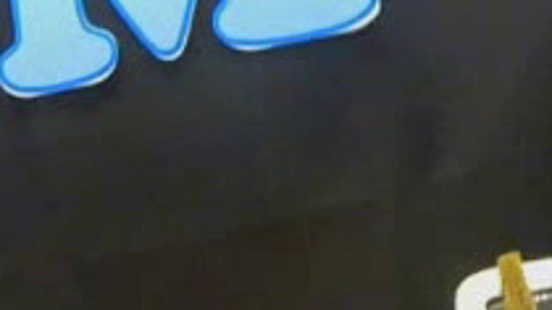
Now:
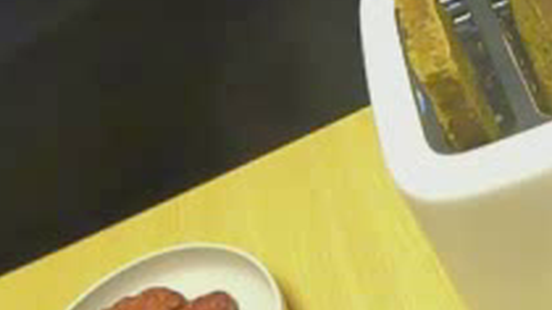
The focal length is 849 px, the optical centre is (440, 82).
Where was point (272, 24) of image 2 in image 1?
[350, 294]
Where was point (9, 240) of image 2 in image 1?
out of view
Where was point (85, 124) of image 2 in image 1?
out of view
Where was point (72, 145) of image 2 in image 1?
out of view
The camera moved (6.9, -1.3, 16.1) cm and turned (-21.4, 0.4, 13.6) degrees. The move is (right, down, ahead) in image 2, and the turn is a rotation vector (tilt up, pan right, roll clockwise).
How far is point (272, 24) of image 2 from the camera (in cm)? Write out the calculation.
In image 1: (350, 294)
Lens distortion: too large to triangulate
Depth ≈ 75.2 cm
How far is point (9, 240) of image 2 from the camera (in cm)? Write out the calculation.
In image 1: out of view, so can't triangulate
Depth ≈ 74.3 cm
